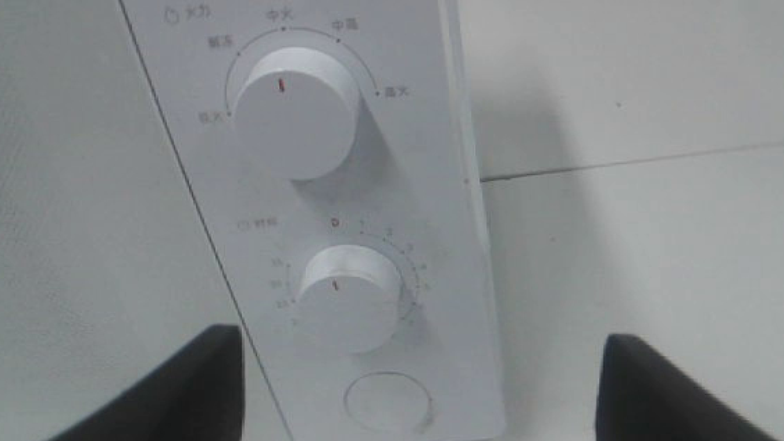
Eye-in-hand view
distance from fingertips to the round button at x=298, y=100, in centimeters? 11.0cm
